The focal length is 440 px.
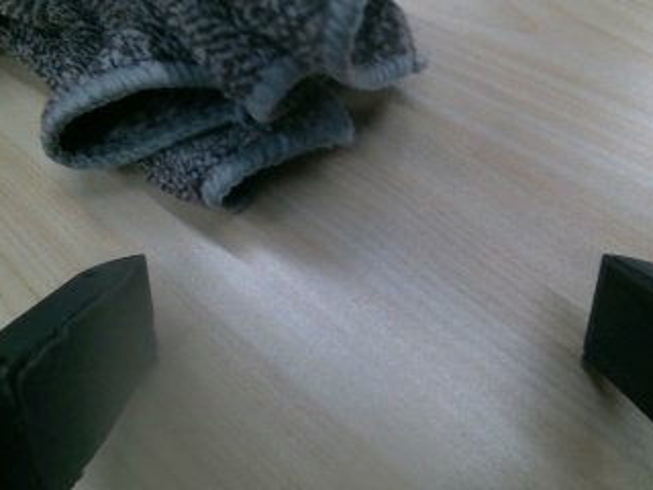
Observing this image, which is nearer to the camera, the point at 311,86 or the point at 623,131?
the point at 311,86

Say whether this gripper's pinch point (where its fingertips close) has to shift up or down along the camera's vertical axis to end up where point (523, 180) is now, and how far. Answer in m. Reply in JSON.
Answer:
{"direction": "up", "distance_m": 0.025}

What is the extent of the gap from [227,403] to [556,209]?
0.300 ft

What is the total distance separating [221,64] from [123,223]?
0.050 m

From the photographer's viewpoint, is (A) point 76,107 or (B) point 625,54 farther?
(B) point 625,54

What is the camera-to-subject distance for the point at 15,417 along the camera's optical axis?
0.051 metres

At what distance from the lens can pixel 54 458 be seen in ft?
0.189

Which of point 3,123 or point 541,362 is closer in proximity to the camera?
point 541,362

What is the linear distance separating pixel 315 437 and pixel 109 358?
0.139ft

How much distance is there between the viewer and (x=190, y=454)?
87mm

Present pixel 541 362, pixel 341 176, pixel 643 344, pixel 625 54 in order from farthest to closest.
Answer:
pixel 625 54 → pixel 341 176 → pixel 541 362 → pixel 643 344

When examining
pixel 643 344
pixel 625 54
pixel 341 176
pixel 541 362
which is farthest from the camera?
pixel 625 54

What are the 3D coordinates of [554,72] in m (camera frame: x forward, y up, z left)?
(0.134, 0.053, -0.069)

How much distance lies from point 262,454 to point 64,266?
0.064 meters

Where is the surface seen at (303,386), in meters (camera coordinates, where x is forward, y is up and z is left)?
(0.093, -0.030, 0.005)

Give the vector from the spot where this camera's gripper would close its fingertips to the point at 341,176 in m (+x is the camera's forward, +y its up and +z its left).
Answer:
(0.004, 0.026, 0.006)

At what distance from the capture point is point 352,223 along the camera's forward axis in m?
0.110

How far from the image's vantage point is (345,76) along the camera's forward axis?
0.075 metres

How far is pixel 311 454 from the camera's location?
0.087 meters

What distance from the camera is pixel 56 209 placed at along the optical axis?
11.3 centimetres

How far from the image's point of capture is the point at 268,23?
0.238 feet

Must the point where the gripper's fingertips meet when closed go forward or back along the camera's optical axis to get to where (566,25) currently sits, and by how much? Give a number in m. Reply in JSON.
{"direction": "forward", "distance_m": 0.031}

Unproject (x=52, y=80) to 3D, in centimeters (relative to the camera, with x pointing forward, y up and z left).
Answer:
(11.8, 4.4, 7.3)

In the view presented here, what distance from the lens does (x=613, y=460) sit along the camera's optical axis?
0.086m

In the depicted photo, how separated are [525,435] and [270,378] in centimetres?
5.3

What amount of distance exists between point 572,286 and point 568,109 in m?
0.056

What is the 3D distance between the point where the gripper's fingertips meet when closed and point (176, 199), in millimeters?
52
